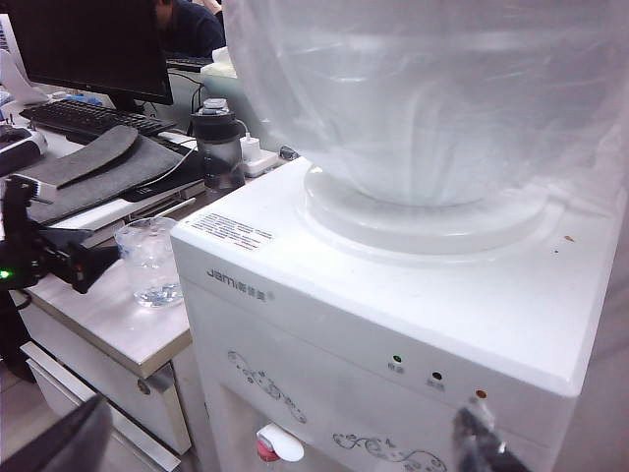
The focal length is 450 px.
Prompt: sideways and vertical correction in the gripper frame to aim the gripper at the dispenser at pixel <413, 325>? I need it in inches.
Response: Move the gripper 2.3 inches right and 3.7 inches down.

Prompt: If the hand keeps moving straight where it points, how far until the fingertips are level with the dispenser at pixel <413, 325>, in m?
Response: Still 0.128 metres.

